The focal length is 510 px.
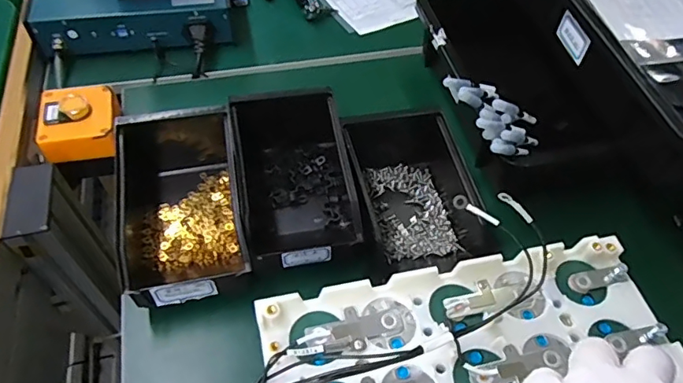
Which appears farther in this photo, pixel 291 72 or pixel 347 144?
pixel 291 72

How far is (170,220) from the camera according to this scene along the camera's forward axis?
1.649 feet

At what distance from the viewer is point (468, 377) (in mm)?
276

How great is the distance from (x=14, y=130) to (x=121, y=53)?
16.9 centimetres

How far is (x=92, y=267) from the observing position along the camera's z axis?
1.765 feet

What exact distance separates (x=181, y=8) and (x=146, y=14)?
42 millimetres

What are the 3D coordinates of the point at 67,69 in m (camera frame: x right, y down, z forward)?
(-0.329, -0.146, 0.631)

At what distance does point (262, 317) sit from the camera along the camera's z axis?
28.4cm

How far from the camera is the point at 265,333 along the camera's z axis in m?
0.288

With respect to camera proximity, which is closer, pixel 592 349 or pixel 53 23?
pixel 592 349

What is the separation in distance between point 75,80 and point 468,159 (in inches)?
18.69

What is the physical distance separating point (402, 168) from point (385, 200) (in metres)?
0.046

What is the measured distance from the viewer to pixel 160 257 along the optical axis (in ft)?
1.555

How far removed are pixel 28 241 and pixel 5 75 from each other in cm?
22.3

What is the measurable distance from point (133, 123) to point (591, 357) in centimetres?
42.6

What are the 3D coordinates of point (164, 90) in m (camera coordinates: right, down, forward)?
(-0.211, -0.121, 0.622)

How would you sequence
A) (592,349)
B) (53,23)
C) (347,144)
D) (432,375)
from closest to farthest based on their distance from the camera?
(592,349) < (432,375) < (347,144) < (53,23)

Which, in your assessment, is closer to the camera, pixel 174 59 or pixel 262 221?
pixel 262 221

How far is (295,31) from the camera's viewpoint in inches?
27.78

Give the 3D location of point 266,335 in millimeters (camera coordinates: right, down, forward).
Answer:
(-42, 82, 288)

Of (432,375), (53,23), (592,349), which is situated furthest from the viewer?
(53,23)

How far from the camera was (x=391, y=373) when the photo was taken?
0.279 m

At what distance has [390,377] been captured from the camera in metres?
0.277
